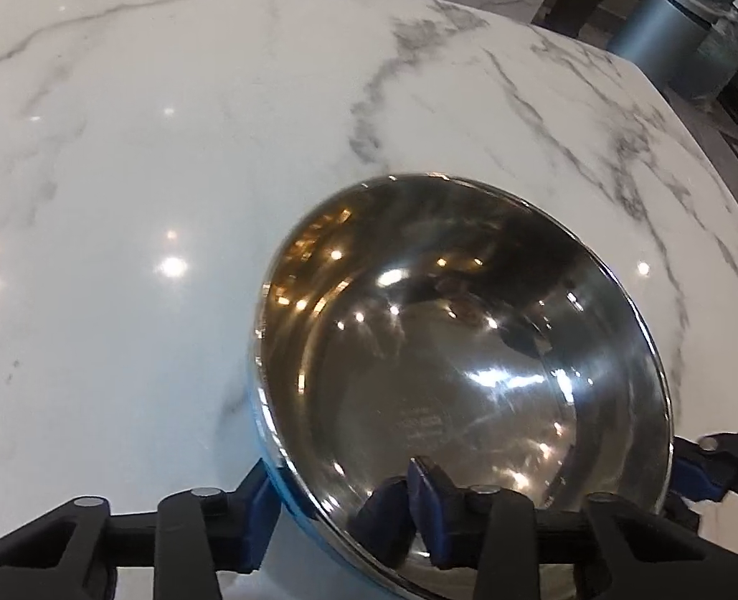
1. Could you check which is nearer to the camera, pixel (74,188) or pixel (642,517)?
pixel (642,517)
2. Could you check which is nearer to the camera, pixel (570,224) or pixel (495,235)?
pixel (495,235)
3. Could you check which is nearer to the camera, pixel (620,31) or pixel (665,205)?
pixel (665,205)
4. Camera-to-pixel (516,110) range, in cm? Number only.
35.2
5. Please compute the straight-line distance between pixel (74,188) and pixel (620,31). In cm, please. Number only.
182.8
6. How far apart, point to point, are pixel (665,205) and pixel (495,235), in cm? Number only.
27.1
